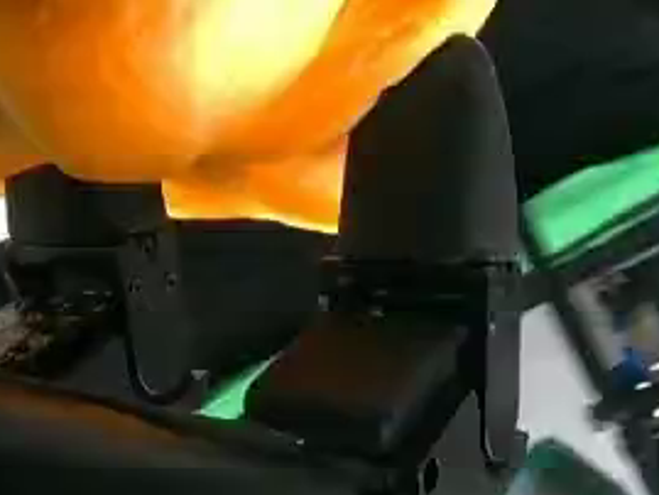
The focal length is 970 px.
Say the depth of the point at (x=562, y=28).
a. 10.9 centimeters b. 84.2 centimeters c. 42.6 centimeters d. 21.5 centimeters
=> b
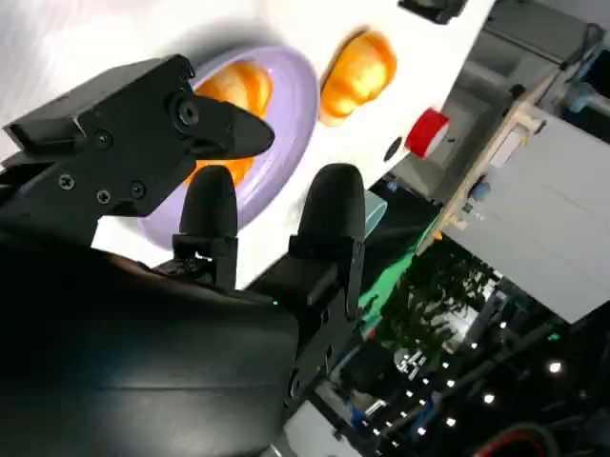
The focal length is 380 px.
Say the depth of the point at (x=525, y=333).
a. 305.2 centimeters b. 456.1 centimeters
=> b
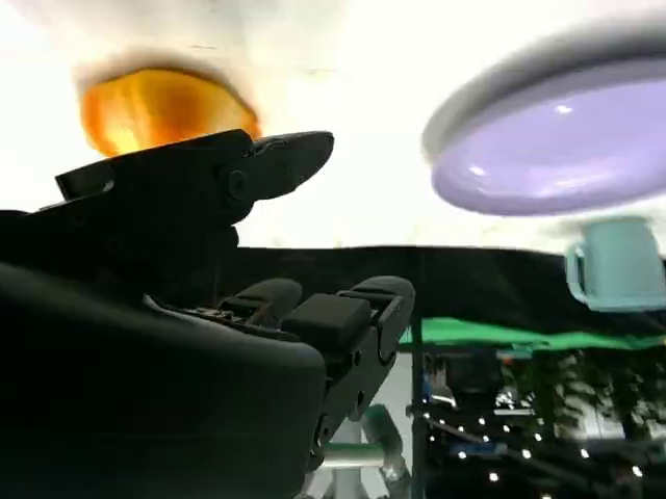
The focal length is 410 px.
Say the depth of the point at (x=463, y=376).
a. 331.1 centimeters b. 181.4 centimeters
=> a
